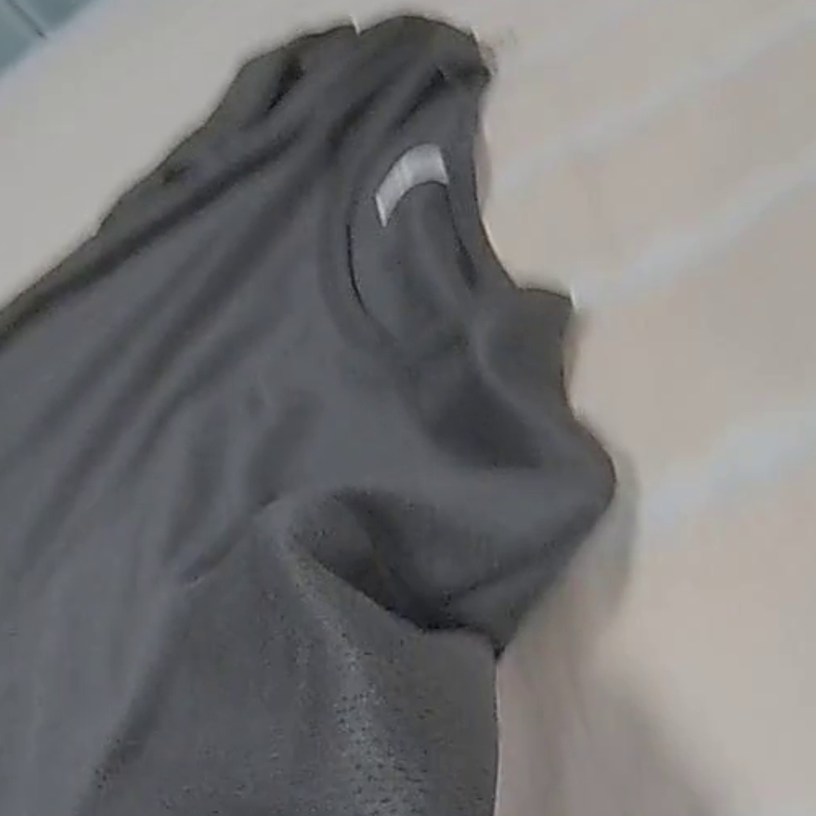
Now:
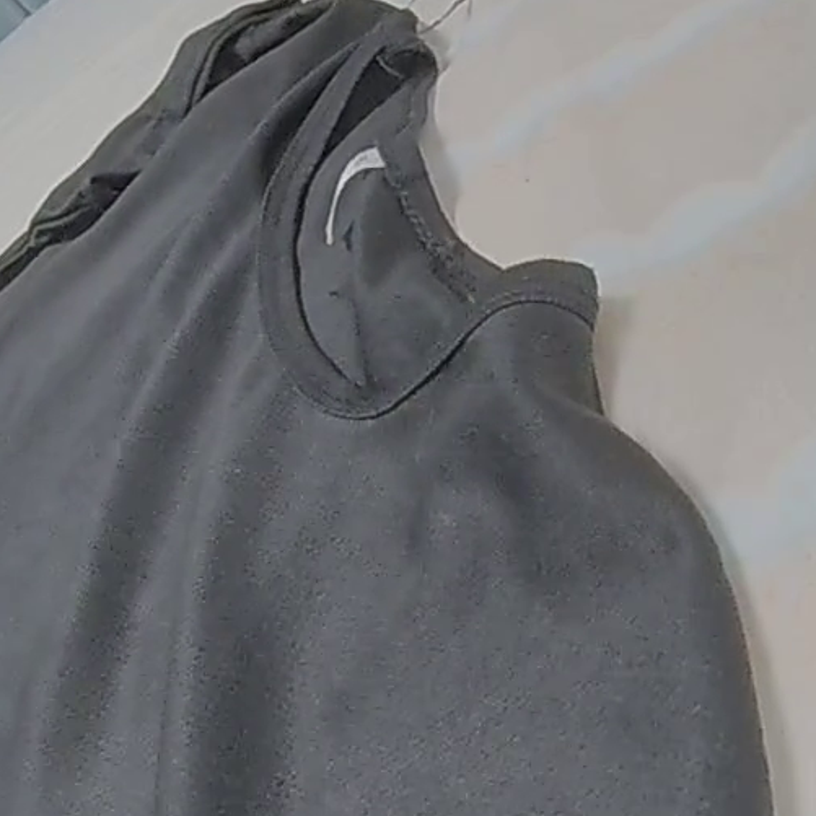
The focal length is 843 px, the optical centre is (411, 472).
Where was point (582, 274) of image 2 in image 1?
[558, 298]
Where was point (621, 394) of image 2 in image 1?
[597, 390]
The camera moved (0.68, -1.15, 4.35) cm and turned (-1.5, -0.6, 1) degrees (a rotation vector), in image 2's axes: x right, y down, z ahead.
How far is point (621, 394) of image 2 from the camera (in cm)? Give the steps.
Match in image 1: (597, 390)
Lens distortion: small
With the camera's turn undone = (597, 390) rotated by (1.5, 0.6, -1) degrees = (605, 364)
Shift in y = 364 − 394 = -30 px
Pixels from centre = 364 − 472 = -108 px
Depth = (focal length × move down − pixels from centre × move ahead) / shift = (843 × (-1.15) − (-108) × 4.35) / (-30) = (-969.45 − (-469.8)) / (-30) = -499.65 / (-30) = 16.7 cm
